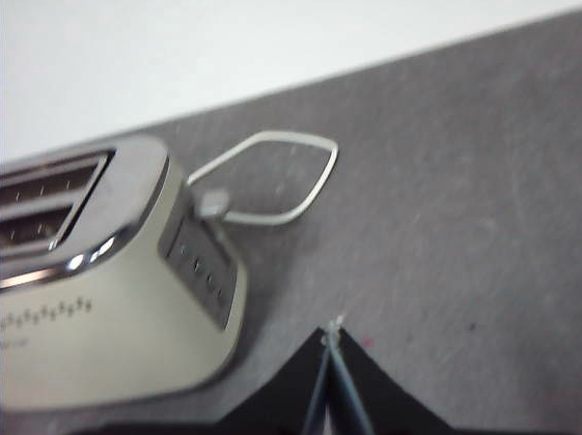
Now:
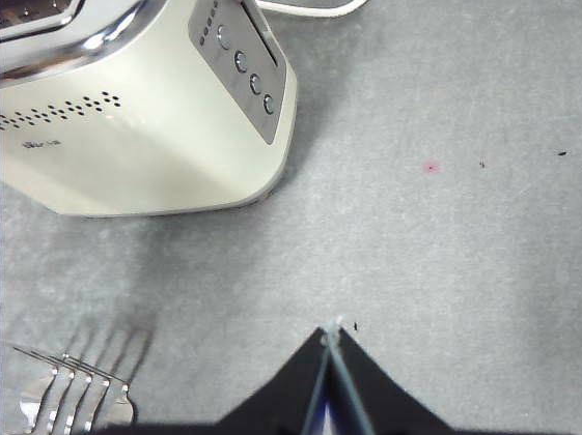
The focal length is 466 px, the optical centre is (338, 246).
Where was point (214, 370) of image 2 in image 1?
out of view
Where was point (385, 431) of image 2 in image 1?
on the gripper
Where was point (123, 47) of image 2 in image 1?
[101, 265]
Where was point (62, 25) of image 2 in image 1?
[48, 249]
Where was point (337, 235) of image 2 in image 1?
hidden
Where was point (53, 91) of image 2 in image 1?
[31, 303]
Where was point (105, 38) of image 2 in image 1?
[85, 259]
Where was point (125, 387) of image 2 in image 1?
out of view
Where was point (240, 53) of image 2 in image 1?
[199, 259]
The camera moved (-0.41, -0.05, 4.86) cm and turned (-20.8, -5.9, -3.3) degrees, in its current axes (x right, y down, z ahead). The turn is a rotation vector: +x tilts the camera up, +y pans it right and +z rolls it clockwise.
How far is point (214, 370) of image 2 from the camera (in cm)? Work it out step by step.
In image 1: out of view, so can't triangulate
Depth by eye ≈ 33.8 cm
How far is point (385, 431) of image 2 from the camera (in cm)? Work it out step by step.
In image 1: it moves with the camera, so can't triangulate
Depth by eye ≈ 7.7 cm
